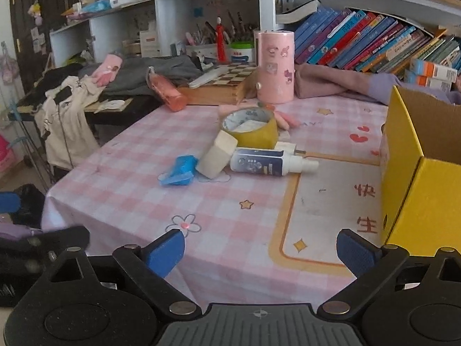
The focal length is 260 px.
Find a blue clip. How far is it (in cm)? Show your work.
Pixel: (179, 170)
Edges: (169, 186), (195, 157)
Apparent size = √((195 − 169)² + (186 − 157)²) = 39 px
Real size ≈ 5.2 cm
Depth = focal length × real size ÷ apparent size = 260 × 5.2 ÷ 39 = 34.7 cm
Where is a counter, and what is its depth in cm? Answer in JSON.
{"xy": [233, 224], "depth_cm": 27.7}
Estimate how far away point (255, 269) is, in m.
0.23
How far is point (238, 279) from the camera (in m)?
0.23
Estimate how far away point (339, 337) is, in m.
0.05
